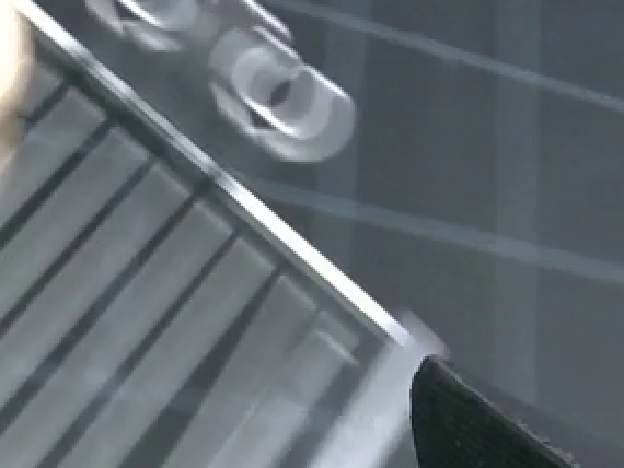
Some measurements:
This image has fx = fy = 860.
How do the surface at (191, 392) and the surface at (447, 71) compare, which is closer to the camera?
the surface at (191, 392)
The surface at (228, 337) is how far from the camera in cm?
39.3 cm
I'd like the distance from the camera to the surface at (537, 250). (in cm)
48.9 cm
